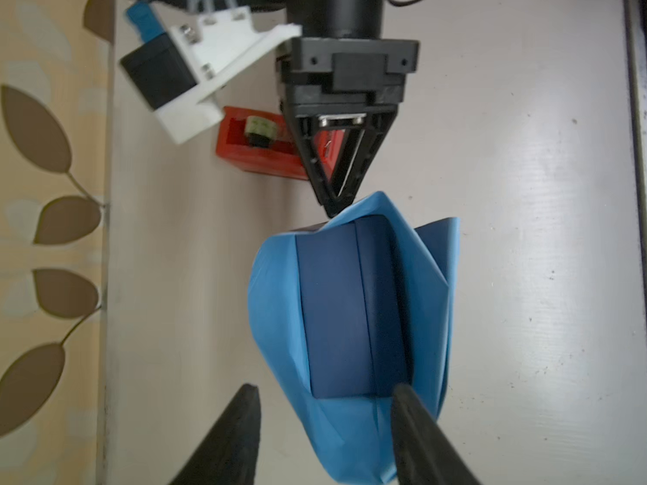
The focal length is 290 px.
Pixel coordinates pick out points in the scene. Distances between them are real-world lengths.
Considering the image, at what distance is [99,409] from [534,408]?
24.29 inches

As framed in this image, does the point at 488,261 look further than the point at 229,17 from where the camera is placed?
Yes

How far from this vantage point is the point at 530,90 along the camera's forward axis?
31.9 cm

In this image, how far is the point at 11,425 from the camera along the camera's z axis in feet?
1.272

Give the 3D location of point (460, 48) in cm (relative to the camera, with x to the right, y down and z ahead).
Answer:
(16.4, -21.7, 33.9)

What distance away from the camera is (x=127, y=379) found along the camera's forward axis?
17.95 inches

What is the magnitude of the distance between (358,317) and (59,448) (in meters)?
0.543

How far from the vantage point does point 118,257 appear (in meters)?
0.470

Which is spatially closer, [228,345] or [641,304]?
[641,304]

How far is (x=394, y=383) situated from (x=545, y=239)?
25.3cm

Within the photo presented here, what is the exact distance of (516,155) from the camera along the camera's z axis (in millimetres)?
320

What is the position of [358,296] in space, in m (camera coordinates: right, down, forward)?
(0.022, 0.031, 0.183)

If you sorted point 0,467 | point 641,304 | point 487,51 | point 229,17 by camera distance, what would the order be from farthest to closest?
point 0,467 → point 487,51 → point 641,304 → point 229,17

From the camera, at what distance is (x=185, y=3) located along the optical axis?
0.147 m

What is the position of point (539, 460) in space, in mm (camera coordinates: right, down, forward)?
(226, 214, 305)

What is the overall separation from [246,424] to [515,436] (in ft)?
1.164

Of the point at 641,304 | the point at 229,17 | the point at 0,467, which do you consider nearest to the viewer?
the point at 229,17

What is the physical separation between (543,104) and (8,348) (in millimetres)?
719

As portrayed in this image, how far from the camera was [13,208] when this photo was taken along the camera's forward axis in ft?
1.309

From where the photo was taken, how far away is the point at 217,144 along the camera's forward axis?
349 millimetres

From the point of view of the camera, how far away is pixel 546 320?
0.308m

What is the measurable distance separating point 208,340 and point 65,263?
0.855 ft

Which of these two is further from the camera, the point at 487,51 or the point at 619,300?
the point at 487,51
